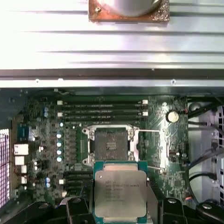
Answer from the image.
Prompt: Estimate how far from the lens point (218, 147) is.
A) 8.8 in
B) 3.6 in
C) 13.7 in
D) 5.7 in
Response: C

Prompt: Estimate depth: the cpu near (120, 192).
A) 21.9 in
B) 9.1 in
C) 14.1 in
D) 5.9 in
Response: D

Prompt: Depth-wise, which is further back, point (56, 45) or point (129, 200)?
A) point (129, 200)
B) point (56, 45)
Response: B

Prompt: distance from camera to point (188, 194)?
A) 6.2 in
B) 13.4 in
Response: B

